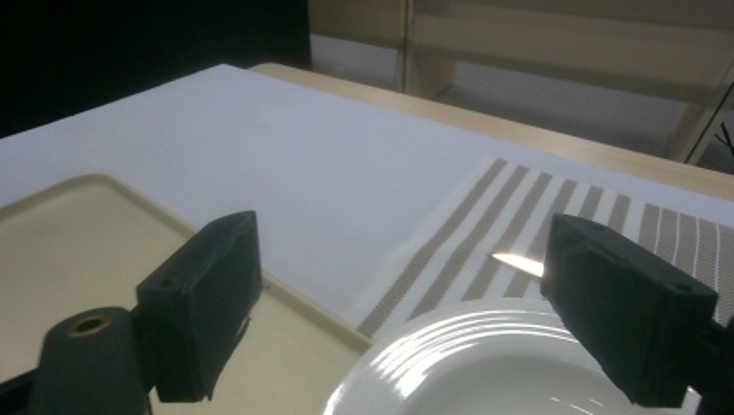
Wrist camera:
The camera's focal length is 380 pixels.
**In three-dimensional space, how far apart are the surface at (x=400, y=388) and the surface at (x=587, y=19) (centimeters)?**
I'd say 147.5 cm.

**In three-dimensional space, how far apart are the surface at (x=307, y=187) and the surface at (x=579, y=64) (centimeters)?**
I'd say 136.1 cm.

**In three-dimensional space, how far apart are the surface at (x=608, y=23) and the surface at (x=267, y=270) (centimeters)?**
I'd say 144.1 cm.

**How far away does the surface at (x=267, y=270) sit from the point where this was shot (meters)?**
I'd say 0.280 m.

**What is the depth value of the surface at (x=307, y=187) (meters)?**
It's roughly 0.361 m from the lens.

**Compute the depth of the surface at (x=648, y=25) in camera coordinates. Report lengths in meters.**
Roughly 1.186 m.

